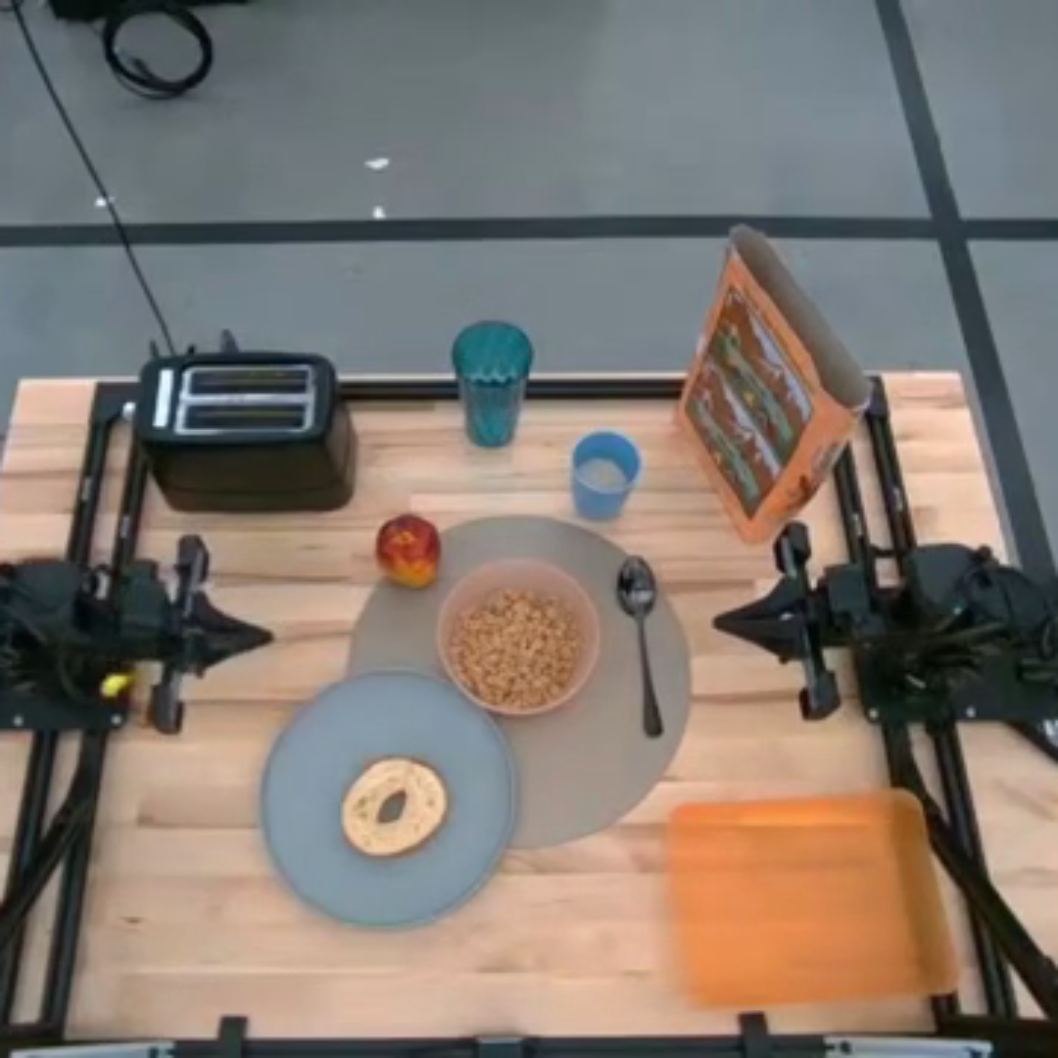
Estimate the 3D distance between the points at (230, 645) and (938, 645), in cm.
67.6
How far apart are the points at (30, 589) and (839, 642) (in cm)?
71.2
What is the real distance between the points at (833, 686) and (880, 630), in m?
0.065
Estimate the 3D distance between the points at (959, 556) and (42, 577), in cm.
77.4
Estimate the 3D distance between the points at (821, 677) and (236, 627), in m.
0.531
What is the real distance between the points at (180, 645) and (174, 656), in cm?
1.2
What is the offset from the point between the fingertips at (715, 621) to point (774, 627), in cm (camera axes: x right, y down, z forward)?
4.9, 0.4, -1.9
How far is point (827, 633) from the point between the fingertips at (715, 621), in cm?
9.9
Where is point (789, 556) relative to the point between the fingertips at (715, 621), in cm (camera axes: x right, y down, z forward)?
7.6, -6.0, 2.2
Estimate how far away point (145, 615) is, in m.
0.800
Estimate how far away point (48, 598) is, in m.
0.777
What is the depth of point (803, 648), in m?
0.853
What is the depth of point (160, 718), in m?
0.813
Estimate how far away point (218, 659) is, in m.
0.883
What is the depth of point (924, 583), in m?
0.790
